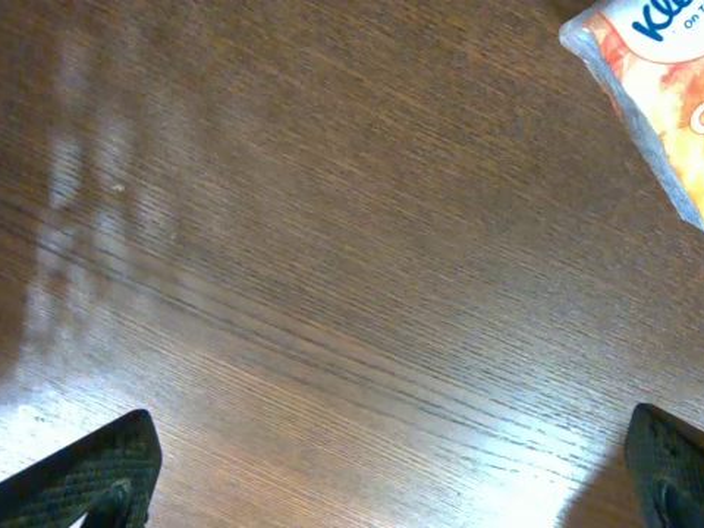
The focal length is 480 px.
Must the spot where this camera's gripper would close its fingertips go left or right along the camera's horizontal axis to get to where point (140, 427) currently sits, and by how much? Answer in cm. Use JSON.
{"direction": "left", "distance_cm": 4.8}

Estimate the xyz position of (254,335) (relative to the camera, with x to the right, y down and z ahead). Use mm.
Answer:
(-40, 30, 206)

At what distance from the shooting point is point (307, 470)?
8.91 inches

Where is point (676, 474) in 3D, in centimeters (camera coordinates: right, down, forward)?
(5.4, 3.5, 7.4)

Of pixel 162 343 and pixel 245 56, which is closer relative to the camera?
pixel 245 56

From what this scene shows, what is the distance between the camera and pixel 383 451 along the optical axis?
0.212 m

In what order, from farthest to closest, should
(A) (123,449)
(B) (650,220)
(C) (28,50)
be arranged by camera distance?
(C) (28,50) > (B) (650,220) > (A) (123,449)

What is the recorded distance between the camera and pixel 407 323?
187mm

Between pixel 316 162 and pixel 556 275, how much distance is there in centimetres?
9.6

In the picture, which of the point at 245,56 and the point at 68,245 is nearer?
the point at 245,56

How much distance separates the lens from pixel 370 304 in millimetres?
188

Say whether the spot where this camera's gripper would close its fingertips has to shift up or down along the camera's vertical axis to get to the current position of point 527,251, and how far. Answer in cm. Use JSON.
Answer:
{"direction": "up", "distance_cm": 3.8}

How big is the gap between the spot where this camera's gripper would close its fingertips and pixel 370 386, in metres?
0.108

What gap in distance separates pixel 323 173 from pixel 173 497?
0.626 ft

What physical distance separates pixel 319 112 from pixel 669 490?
14.4 cm

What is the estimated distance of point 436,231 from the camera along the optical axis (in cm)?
17.2

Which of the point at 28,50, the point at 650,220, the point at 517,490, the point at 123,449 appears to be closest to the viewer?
the point at 123,449

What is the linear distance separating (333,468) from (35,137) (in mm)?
186

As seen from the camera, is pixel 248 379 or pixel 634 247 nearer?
pixel 634 247

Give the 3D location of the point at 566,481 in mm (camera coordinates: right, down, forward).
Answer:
(93, 94, 197)

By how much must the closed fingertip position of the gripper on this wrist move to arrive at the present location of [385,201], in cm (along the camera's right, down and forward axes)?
(0.4, -5.6, 7.7)

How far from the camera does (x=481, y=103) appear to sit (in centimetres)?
15.3

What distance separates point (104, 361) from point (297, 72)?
159mm

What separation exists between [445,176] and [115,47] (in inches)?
4.93

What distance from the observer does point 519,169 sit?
6.19 inches

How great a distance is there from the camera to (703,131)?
112mm

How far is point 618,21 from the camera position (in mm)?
113
